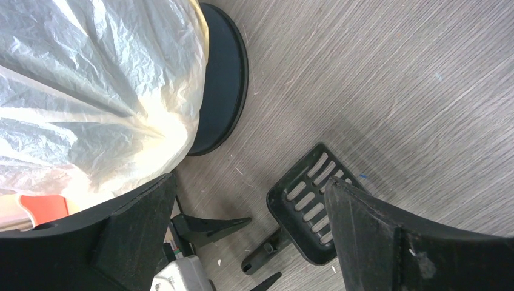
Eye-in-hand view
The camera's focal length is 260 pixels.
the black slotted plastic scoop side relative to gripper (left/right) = right
